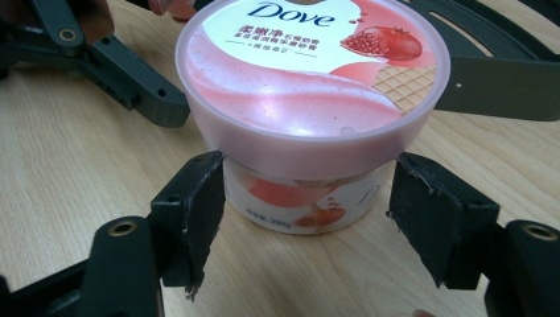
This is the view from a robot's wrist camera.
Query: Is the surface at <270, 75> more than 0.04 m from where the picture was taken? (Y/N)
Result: Y
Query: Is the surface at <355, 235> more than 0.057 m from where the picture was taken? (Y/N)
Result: Y
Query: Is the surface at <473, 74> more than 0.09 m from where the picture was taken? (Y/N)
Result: Y
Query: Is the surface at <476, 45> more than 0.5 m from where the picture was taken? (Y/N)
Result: N
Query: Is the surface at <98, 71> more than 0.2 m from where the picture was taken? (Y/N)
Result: N
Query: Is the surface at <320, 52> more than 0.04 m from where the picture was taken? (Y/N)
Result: Y
